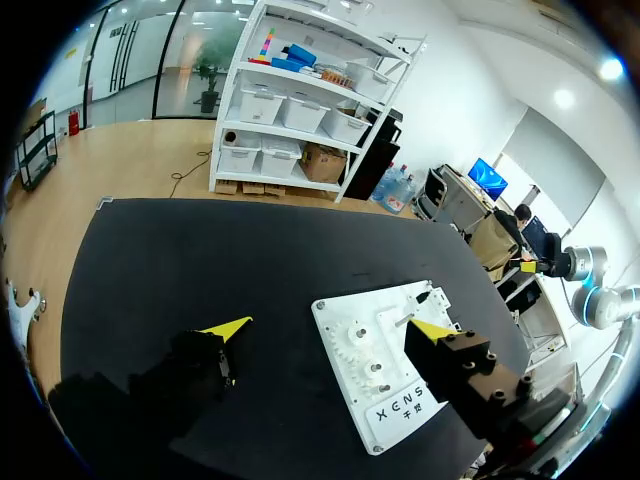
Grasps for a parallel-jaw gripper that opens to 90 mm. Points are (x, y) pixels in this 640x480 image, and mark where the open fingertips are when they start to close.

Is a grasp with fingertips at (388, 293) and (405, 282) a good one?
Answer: No

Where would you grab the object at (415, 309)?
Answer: [[414, 292], [420, 312]]

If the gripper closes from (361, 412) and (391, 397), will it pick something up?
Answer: No

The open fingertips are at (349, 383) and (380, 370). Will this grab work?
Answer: Yes

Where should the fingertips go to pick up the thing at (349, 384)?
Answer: [[325, 347], [370, 330]]

